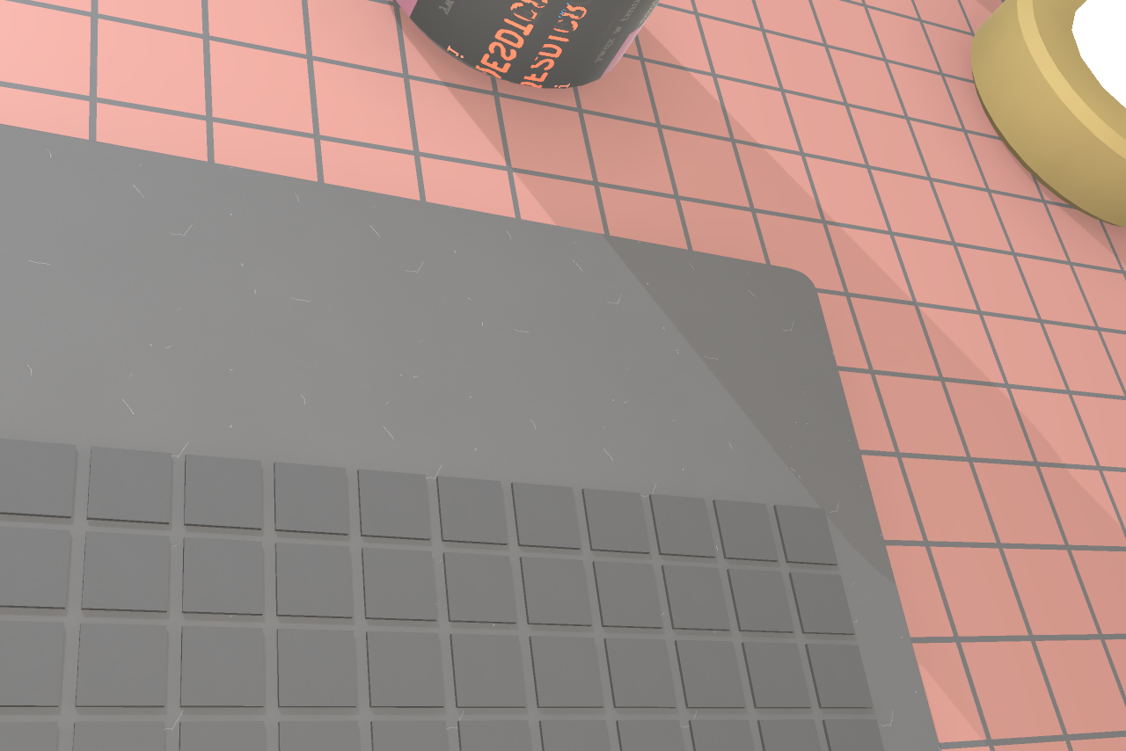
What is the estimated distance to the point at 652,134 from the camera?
16.19 inches

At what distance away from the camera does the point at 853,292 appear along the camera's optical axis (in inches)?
16.36

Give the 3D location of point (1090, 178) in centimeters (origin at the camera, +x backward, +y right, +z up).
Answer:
(-48.4, 20.0, 7.5)

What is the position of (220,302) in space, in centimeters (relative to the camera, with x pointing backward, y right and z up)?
(-29.5, -7.9, 1.7)

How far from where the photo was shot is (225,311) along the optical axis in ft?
0.966

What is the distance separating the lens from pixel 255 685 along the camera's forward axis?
0.253 metres

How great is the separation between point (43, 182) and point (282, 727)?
13.5cm

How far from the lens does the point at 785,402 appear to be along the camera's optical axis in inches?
14.14

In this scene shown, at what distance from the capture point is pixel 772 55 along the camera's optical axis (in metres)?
0.463

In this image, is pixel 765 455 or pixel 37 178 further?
pixel 765 455

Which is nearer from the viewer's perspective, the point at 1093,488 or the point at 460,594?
the point at 460,594

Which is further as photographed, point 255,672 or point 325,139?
point 325,139

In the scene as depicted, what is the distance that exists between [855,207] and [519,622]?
0.718ft

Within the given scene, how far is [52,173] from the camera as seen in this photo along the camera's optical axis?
293 millimetres

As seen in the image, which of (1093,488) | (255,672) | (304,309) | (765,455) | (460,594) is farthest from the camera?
(1093,488)

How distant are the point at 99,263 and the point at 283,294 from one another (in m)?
0.042

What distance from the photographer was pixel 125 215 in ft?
0.970

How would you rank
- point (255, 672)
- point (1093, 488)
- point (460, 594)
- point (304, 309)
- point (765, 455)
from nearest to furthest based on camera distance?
point (255, 672), point (460, 594), point (304, 309), point (765, 455), point (1093, 488)

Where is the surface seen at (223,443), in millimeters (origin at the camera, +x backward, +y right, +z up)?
(-277, -74, -15)

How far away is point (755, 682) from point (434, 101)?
189 millimetres

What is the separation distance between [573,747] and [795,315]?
0.157 meters

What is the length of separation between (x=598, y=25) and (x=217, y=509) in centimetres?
18.6

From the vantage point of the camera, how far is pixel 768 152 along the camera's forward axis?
17.05 inches
